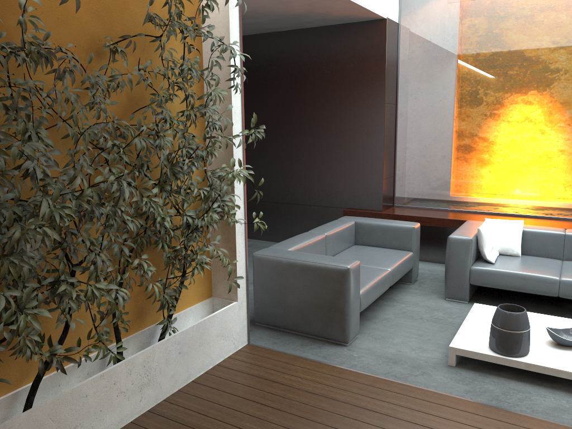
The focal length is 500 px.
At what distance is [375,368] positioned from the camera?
3.58 m

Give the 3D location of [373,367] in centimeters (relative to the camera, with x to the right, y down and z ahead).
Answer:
(64, 111, 360)

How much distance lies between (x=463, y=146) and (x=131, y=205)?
4617 mm

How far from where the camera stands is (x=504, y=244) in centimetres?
505

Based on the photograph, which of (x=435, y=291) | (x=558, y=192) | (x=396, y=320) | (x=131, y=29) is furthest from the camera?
(x=558, y=192)

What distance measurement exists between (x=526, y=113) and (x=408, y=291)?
103 inches

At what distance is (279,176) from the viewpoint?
7197mm

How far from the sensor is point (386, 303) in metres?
4.87

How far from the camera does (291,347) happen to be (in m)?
3.93

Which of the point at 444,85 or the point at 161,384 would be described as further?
the point at 444,85

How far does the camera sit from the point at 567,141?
18.7 feet

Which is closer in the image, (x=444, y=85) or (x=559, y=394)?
(x=559, y=394)

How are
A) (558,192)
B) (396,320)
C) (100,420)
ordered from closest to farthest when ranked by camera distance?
1. (100,420)
2. (396,320)
3. (558,192)

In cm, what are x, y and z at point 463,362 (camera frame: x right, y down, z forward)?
(131, 109, 365)

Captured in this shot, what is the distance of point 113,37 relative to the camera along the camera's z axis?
293 cm

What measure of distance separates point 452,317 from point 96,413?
10.2 ft

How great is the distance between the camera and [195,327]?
11.2ft

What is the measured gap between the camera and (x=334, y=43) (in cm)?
644

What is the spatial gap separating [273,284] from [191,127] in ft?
4.83

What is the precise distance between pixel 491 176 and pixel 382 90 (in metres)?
1.72

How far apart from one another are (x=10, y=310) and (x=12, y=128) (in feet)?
2.97

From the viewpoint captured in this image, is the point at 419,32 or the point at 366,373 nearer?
the point at 366,373

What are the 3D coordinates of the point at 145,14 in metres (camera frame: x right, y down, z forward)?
(-0.88, -1.26, 3.12)
